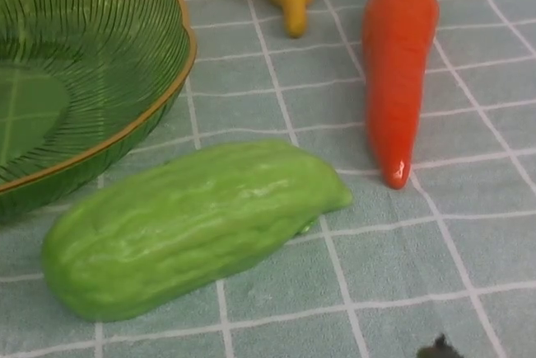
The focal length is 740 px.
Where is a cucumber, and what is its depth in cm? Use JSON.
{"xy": [174, 229], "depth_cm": 26.4}
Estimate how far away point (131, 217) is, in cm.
26.3
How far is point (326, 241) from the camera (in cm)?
31.1
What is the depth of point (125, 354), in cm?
27.4
